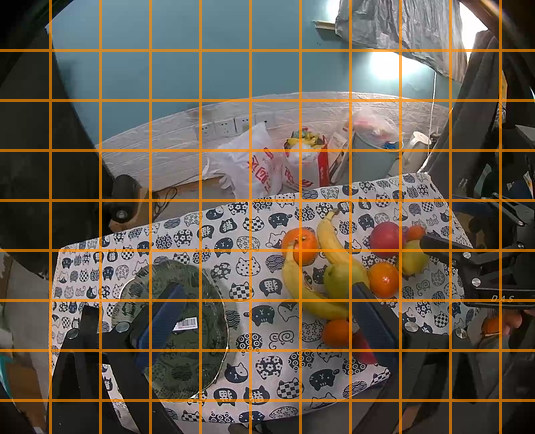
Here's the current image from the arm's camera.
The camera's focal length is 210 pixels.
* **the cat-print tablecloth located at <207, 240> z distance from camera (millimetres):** 393
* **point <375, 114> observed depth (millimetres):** 679
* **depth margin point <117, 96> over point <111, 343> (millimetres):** 471
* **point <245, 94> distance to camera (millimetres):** 684
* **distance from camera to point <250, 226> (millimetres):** 404
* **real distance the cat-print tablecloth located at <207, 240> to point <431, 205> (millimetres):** 557
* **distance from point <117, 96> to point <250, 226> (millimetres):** 767
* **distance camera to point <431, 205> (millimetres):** 412
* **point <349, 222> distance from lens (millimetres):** 415
